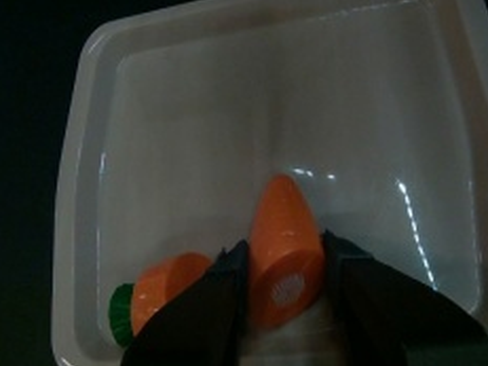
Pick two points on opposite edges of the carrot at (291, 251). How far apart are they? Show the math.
Real size: about 2.8 cm
Edge pixels: (250, 251), (322, 251)
Size in the image = 322 - 250 = 72 px
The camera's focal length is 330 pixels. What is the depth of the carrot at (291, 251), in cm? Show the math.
Depth = focal length * real size / size in the image = 330 * 2.8 / 72 = 12.8 cm
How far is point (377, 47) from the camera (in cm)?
17.5
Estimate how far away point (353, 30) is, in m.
0.179
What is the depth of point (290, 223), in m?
0.132
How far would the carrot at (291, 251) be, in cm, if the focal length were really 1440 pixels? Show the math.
Depth = focal length * real size / size in the image = 1440 * 2.8 / 72 = 56.0 cm
